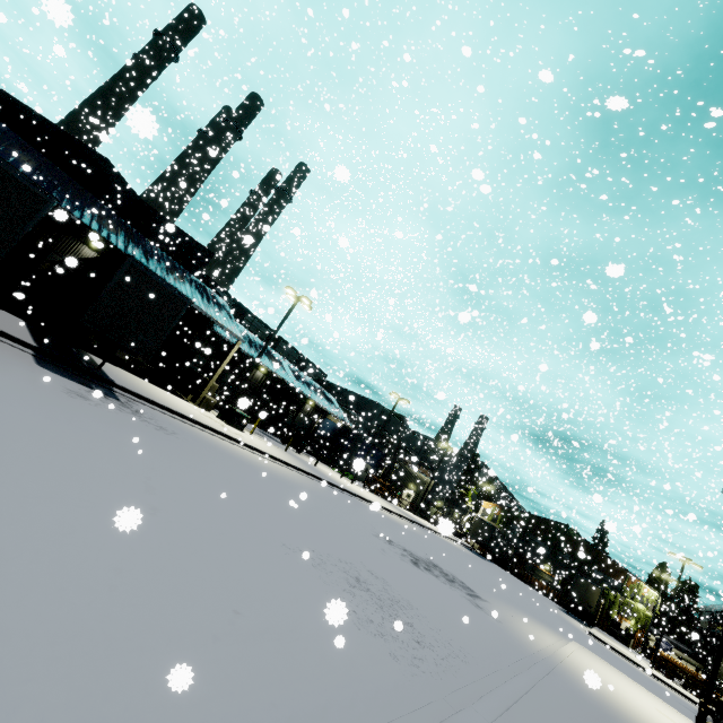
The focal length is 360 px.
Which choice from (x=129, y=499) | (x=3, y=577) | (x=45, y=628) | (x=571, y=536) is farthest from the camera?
(x=571, y=536)

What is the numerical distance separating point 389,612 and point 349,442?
39.6 meters

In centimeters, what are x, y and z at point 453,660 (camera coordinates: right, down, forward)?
(203, 660, 798)

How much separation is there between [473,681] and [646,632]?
2265 inches

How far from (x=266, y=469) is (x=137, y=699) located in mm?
14799

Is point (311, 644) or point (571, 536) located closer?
point (311, 644)

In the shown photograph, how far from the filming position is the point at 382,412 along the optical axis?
49438 mm

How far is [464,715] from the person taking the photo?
5.29m

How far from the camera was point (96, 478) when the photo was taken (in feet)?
21.2

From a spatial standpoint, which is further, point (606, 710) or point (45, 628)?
point (606, 710)

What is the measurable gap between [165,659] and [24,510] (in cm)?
269

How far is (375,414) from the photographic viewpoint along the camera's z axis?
158 feet

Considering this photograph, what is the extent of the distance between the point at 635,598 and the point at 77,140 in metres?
74.0

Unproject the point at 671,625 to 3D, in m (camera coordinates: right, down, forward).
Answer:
(57.69, 49.07, 67.25)

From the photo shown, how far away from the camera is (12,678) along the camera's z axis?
8.75 feet

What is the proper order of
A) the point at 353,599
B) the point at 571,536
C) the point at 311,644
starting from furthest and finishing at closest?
the point at 571,536 → the point at 353,599 → the point at 311,644

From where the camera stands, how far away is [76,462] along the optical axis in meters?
6.61

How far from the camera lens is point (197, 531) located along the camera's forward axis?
677cm

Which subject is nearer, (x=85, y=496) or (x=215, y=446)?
(x=85, y=496)

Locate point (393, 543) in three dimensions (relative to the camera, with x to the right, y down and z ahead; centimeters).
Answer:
(161, 911, 1805)

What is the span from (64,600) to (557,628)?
95.1 feet

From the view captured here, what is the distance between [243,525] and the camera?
27.7 feet

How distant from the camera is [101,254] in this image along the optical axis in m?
24.5
